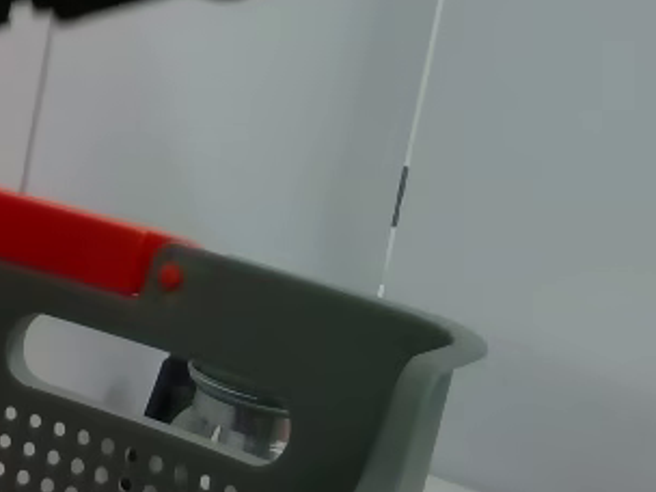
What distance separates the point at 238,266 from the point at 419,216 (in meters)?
0.507

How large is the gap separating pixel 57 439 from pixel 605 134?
1.707 ft

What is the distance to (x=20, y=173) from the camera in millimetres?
575

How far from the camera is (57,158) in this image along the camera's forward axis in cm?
59.4

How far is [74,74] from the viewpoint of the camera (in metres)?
0.590

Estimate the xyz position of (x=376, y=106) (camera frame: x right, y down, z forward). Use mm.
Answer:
(33, -94, 881)

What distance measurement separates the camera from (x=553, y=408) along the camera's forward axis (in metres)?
0.897

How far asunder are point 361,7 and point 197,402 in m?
0.319

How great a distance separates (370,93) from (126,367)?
10.60 inches

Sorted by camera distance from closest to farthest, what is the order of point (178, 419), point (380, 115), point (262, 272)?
point (262, 272) → point (178, 419) → point (380, 115)

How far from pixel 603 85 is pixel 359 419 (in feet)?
1.731

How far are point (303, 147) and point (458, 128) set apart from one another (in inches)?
6.08

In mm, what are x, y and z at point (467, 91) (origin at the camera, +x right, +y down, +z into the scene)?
(97, -108, 910)

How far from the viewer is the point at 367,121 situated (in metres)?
0.873

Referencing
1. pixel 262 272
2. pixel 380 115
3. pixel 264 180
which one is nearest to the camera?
pixel 262 272

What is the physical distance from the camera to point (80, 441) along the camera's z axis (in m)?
0.459

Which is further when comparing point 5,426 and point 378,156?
point 378,156

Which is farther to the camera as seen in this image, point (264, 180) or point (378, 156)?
point (378, 156)

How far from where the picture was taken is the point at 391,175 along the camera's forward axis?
0.927 m

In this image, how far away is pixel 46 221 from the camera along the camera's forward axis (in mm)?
461

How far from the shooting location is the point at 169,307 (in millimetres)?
441

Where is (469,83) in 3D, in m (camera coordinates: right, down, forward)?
(0.098, -0.114, 0.909)

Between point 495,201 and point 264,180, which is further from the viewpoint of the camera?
point 495,201
